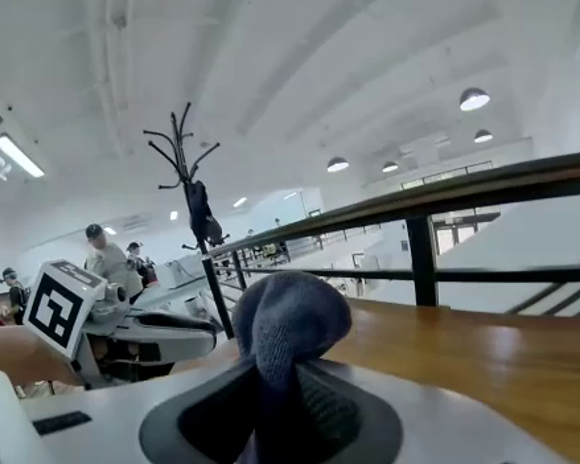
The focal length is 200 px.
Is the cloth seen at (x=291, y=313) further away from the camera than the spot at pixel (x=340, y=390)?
Yes.
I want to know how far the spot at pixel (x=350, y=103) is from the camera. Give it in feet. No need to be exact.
Approximately 16 feet.
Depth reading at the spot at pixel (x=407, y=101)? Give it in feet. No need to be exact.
Approximately 15 feet.
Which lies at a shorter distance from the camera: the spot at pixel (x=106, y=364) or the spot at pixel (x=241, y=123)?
The spot at pixel (x=106, y=364).
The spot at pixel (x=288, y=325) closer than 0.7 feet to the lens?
Yes.
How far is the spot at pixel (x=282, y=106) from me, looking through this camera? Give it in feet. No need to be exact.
Approximately 15 feet.
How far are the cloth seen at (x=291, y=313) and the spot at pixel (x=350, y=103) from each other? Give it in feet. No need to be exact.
Approximately 20 feet.
